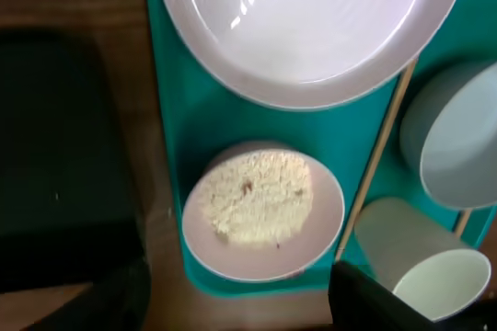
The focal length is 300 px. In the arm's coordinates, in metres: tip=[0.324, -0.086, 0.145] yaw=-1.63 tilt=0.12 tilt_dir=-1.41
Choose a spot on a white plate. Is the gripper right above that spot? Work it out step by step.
White plate: pixel (300, 53)
Spot straight below the gripper: (217, 130)
Error right in the image: about 0.058 m
Error up in the image: about 0.056 m
Image right, in the arm's axes = (cos(yaw), sin(yaw)) = (cos(-1.63), sin(-1.63)) = (-0.059, -0.998)
Image up, in the arm's axes = (-sin(yaw), cos(yaw)) = (0.998, -0.059)
Move = error right * image right + error up * image up = 0.058 * (-0.059, -0.998) + 0.056 * (0.998, -0.059) = (0.052, -0.061) m
Goal = tip + move = (0.324, -0.086) + (0.052, -0.061) = (0.376, -0.147) m
Length of the move = sqrt(0.052^2 + (-0.061)^2) = 0.080 m
Lined up (within 0.02 m)? 0.080 >= 0.02, so no
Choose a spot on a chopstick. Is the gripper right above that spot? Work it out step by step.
Chopstick: pixel (407, 76)
Spot straight below the gripper: (217, 130)
Error right in the image: about 0.143 m
Error up in the image: about 0.040 m
Image right, in the arm's axes = (cos(yaw), sin(yaw)) = (cos(-1.63), sin(-1.63)) = (-0.059, -0.998)
Image up, in the arm's axes = (-sin(yaw), cos(yaw)) = (0.998, -0.059)
Move = error right * image right + error up * image up = 0.143 * (-0.059, -0.998) + 0.040 * (0.998, -0.059) = (0.031, -0.145) m
Goal = tip + move = (0.324, -0.086) + (0.031, -0.145) = (0.355, -0.231) m
Length of the move = sqrt(0.031^2 + (-0.145)^2) = 0.148 m
Lined up (within 0.02 m)? 0.148 >= 0.02, so no
